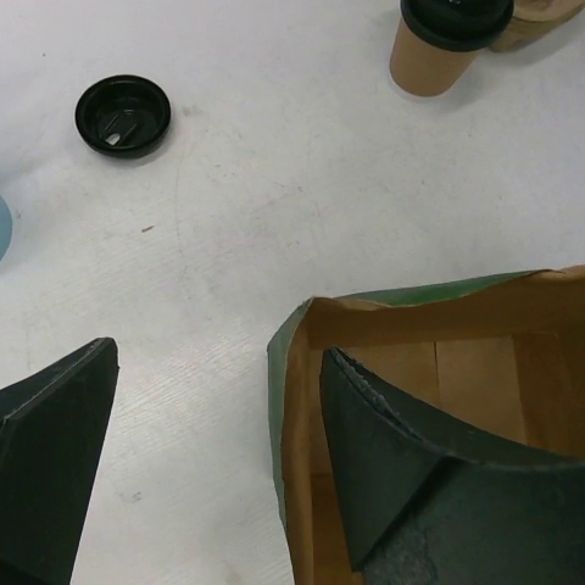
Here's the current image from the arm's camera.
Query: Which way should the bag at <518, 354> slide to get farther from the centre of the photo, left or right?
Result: right
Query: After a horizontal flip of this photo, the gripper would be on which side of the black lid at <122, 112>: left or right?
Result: left
